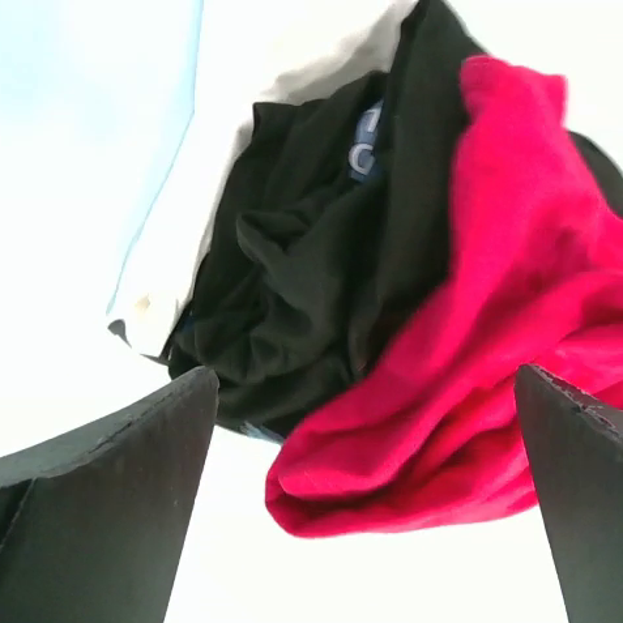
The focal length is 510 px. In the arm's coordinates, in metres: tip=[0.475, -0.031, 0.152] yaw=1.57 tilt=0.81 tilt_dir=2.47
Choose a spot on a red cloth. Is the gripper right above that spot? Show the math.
Red cloth: at (440, 438)
Where the gripper would land: (287, 330)
Gap right in the picture ≈ 0.040 m
Gap up in the picture ≈ -0.037 m
Picture right, in the arm's axes = (cos(yaw), sin(yaw)) = (cos(1.57), sin(1.57)) = (0.001, 1.000)
Picture up, in the arm's axes = (-sin(yaw), cos(yaw)) = (-1.000, 0.001)
Move = gap right × picture right + gap up × picture up = 0.040 × (0.001, 1.000) + (-0.037) × (-1.000, 0.001) = (0.037, 0.040) m
Goal = tip + move = (0.475, -0.031) + (0.037, 0.040) = (0.512, 0.009) m
Distance to move = √(0.037² + 0.040²) = 0.054 m
Lined up (within 0.02 m)? 0.054 ≥ 0.02, so no
